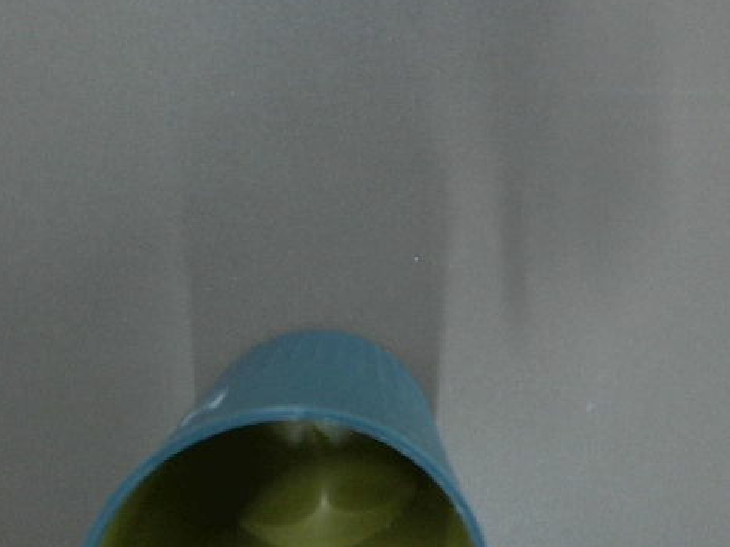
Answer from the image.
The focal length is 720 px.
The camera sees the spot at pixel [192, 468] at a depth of 9.2 in.
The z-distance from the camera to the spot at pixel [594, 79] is 9.0 in.
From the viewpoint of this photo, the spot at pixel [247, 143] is 9.1 in away.
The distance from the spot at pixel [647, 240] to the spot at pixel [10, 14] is 8.5 in.
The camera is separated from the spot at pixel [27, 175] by 9.2 in.
